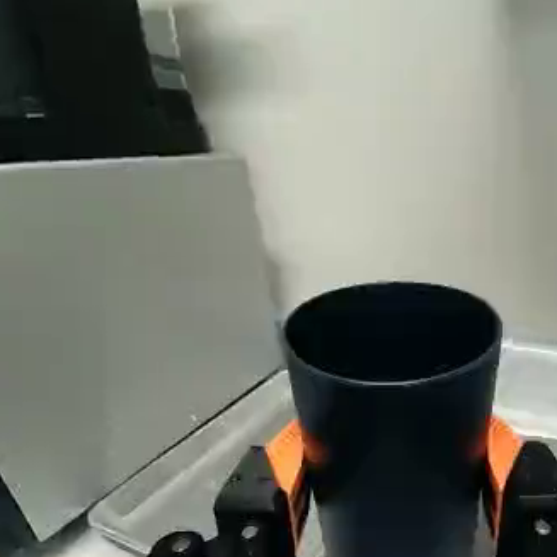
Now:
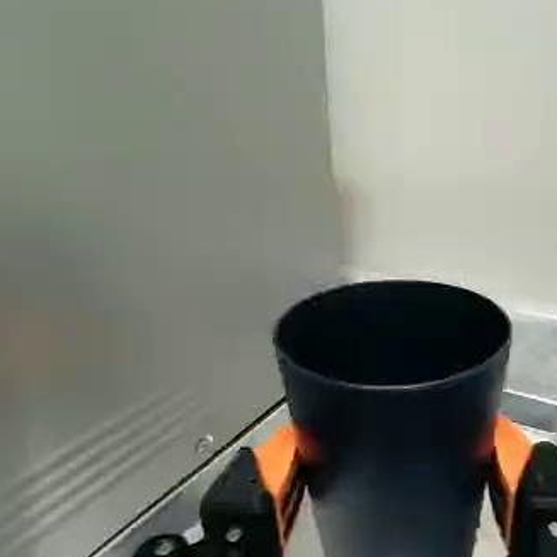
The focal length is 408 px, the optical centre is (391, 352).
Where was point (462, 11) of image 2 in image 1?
[330, 162]
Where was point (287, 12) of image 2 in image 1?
[226, 183]
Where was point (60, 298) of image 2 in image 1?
[123, 342]
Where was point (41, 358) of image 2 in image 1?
[116, 370]
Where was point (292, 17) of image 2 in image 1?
[229, 184]
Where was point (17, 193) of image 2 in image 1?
[107, 298]
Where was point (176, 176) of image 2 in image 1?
[173, 279]
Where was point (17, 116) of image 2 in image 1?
[107, 267]
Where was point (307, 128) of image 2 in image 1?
[244, 238]
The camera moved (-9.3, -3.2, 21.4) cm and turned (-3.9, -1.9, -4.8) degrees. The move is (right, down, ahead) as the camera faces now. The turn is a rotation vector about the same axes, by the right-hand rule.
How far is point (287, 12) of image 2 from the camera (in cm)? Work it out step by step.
Same point in image 1: (226, 183)
Lens distortion: small
Without the rotation = (226, 183) rotated by (3.9, 1.9, 4.8) degrees = (253, 139)
Disparity in y = 139 − 12 = 127 px
Pixels from centre = 139 − 352 = -213 px
Depth = (focal length × move down − pixels from centre × move ahead) / disparity = (408 × (-3.2) − (-213) × 21.4) / 127 = (-1305.6 − (-4558.2)) / 127 = 3252.6 / 127 = 25.6 cm
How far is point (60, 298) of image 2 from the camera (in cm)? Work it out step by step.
Same point in image 1: (123, 342)
Lens distortion: small
Without the rotation = (123, 342) rotated by (3.9, 1.9, 4.8) degrees = (143, 293)
Disparity in x = 143 − 60 = 83 px
Pixels from centre = 143 − 391 = -248 px
Depth = (focal length × move right − pixels from centre × move ahead) / disparity = (408 × (-9.3) − (-248) × 21.4) / 83 = (-3794.4 − (-5307.2)) / 83 = 1512.8 / 83 = 18.2 cm
